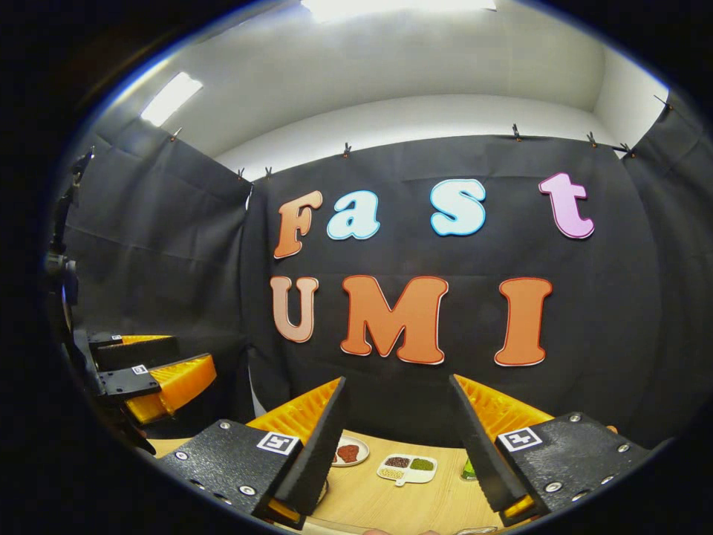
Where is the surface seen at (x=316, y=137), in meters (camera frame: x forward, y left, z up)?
(1.561, 0.359, 1.133)

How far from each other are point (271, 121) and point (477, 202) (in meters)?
2.120

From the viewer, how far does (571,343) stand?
44.2 centimetres

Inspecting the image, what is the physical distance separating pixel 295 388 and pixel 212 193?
1.069 m

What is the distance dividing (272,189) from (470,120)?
1.248 meters

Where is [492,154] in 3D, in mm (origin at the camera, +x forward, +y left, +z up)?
(654, -466, 469)

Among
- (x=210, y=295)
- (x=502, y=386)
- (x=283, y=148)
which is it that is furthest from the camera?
(x=283, y=148)

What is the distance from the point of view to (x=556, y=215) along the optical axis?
525 mm

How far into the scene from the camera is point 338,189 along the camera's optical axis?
91.2 centimetres

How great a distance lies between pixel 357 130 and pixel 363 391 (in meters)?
1.715

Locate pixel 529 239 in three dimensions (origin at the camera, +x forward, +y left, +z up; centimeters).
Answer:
(56.4, -51.1, 10.0)

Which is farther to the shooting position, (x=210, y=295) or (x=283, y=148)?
(x=283, y=148)

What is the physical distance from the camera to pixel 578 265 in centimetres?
47.1

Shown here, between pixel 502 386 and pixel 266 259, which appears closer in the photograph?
pixel 502 386

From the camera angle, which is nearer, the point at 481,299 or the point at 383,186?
the point at 481,299

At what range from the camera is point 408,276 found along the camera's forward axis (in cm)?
72.7

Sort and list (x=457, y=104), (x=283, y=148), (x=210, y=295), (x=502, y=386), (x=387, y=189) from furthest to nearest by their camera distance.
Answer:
1. (x=283, y=148)
2. (x=457, y=104)
3. (x=210, y=295)
4. (x=387, y=189)
5. (x=502, y=386)

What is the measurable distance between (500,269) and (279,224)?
88.4 centimetres

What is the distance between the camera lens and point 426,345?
2.197 feet

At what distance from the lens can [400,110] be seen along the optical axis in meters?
1.298

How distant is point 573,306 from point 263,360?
1.258 metres

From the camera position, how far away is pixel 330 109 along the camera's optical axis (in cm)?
163.5

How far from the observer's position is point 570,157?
0.503 metres
